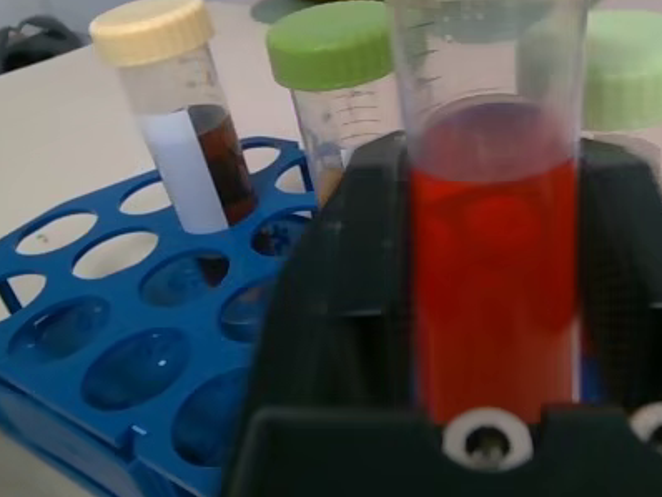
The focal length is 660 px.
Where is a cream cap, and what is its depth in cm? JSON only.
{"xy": [155, 29], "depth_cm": 18.3}
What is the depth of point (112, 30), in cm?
18.4
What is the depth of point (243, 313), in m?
0.184
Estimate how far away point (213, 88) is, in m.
0.201
